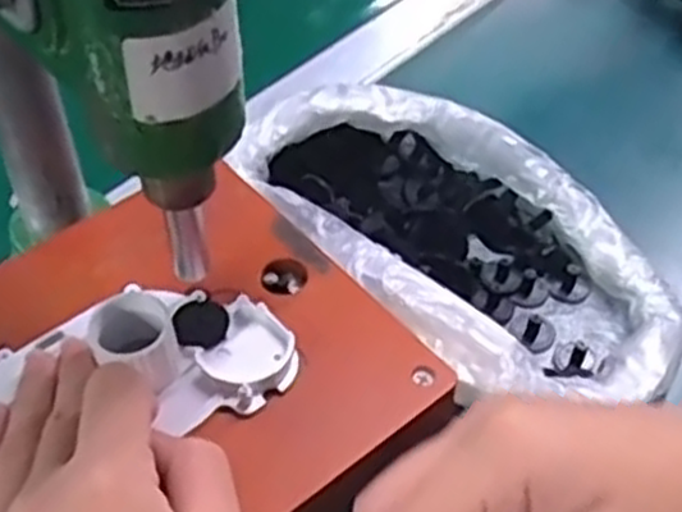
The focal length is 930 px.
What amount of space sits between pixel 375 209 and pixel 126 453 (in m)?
0.227

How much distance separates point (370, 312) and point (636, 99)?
27.3cm

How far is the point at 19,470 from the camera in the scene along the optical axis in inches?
10.54

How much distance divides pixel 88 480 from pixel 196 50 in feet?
0.375

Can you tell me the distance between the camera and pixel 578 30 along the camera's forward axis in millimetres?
576

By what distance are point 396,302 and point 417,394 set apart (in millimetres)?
55

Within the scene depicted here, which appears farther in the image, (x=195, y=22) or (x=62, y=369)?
(x=62, y=369)

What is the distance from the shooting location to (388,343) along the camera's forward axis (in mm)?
335

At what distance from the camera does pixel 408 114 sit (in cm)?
44.8

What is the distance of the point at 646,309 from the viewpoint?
0.416 meters

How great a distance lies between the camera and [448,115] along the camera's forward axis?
450mm

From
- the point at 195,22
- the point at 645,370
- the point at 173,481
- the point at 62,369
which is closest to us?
the point at 195,22

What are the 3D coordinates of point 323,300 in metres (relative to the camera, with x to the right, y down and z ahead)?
(-0.007, 0.016, 0.346)

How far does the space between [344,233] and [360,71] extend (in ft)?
0.625

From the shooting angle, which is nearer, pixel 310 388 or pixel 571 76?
pixel 310 388

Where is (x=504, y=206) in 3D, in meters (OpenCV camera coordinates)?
(0.080, -0.024, 0.457)

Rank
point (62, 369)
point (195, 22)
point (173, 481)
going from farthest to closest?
point (62, 369) > point (173, 481) > point (195, 22)

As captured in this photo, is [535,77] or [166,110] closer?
[166,110]

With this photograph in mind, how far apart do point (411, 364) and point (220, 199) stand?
0.110m

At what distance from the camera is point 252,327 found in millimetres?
334

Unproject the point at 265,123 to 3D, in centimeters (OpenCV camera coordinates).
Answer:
(-3.5, -6.1, 43.0)

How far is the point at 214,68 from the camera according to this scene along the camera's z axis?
0.234 metres

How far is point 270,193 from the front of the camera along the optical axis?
403 millimetres
